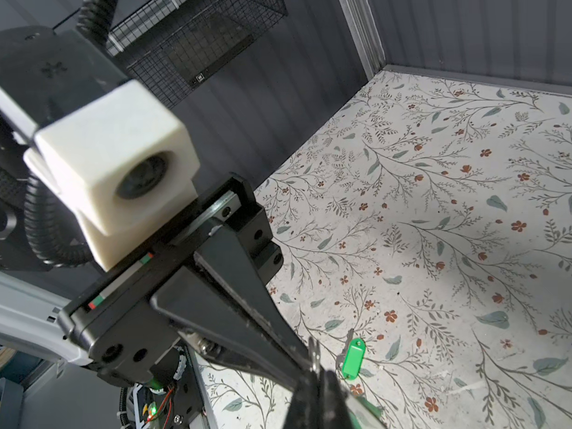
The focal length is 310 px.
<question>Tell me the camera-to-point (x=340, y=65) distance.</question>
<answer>81.2cm</answer>
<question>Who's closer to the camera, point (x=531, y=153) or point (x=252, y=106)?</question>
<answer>point (x=531, y=153)</answer>
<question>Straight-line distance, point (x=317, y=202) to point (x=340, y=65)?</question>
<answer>40.8cm</answer>
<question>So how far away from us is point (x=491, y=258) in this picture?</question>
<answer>37.3cm</answer>
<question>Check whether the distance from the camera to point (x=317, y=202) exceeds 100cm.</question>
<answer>nope</answer>
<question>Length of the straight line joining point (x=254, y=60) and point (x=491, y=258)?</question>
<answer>60.6cm</answer>
